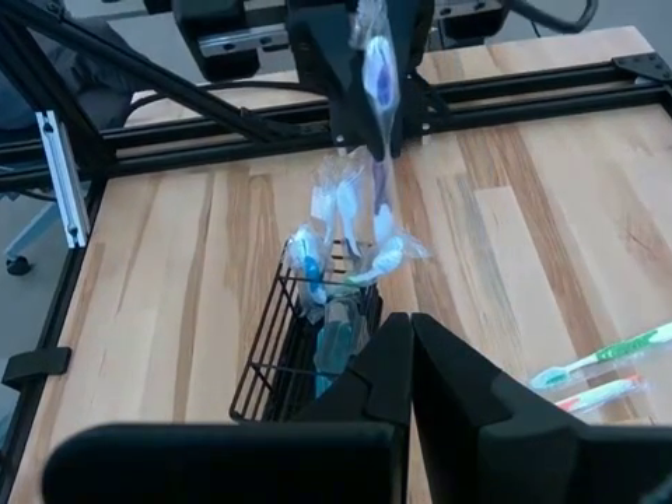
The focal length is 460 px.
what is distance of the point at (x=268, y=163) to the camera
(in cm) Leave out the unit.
58.6
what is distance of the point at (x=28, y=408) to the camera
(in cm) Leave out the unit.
43.5
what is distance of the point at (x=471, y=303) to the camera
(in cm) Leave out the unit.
43.4
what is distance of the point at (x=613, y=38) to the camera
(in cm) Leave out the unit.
63.4
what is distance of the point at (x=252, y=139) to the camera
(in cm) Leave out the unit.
57.8
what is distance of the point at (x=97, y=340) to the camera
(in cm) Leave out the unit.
46.7
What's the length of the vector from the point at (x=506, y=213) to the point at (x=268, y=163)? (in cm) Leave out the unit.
29.7
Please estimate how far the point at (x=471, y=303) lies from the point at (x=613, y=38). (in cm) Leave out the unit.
49.6
